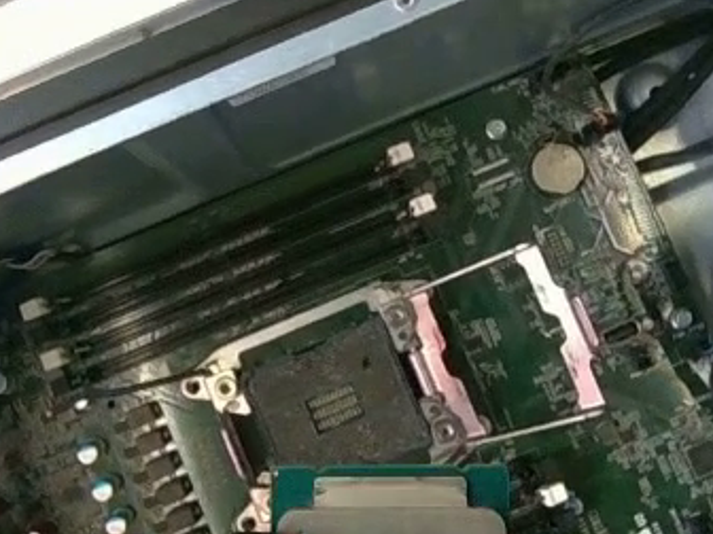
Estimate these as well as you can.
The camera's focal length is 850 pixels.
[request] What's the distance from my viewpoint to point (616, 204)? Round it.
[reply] Approximately 32 cm
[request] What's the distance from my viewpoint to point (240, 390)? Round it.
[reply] Approximately 32 cm
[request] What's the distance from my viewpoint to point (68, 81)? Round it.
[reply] Approximately 18 cm
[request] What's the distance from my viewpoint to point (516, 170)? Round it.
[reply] Approximately 33 cm
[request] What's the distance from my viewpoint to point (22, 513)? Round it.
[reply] Approximately 32 cm
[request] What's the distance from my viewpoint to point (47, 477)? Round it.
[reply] Approximately 32 cm
